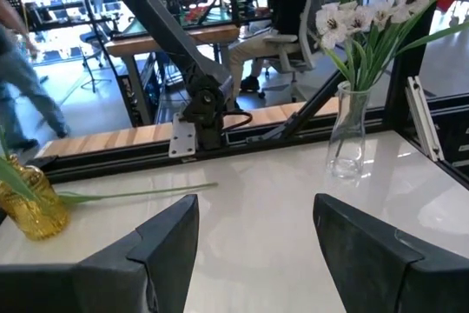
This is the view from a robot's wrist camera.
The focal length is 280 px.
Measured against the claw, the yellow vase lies left.
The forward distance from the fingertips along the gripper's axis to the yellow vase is 24.3 centimeters.
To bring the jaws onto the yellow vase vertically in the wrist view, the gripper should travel 16.2 centimeters down.
